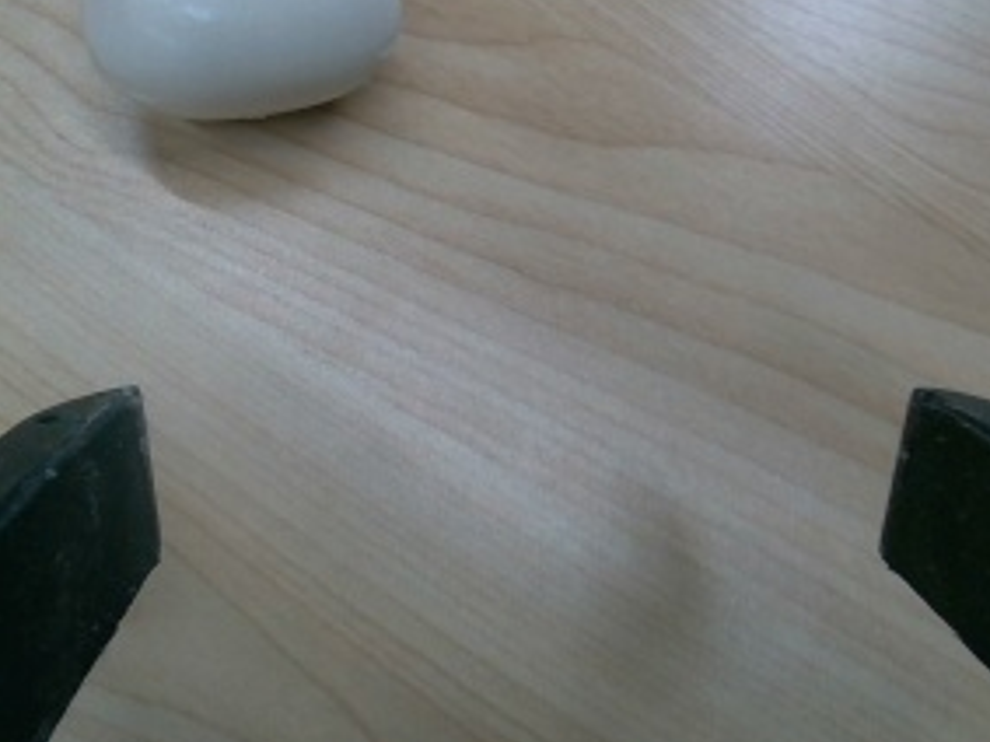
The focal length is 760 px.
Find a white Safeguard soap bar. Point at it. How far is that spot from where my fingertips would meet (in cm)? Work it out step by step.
Where the fingertips would meet: at (517, 418), depth ~ 11.2 cm
White Safeguard soap bar: at (229, 33), depth ~ 11.5 cm
Forward = object depth - fingertip depth = 11.5 - 11.2 = 0.3 cm
Right of the fingertips ~ -4.4 cm
Down from the fingertips ~ -5.8 cm
Distance = sqrt(forward**2 + right**2 + down**2) = sqrt(0.3**2 + (-4.4)**2 + (-5.8)**2) = 7.3 cm
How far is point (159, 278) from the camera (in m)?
0.129
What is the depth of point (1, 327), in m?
0.124
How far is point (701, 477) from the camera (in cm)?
12.7
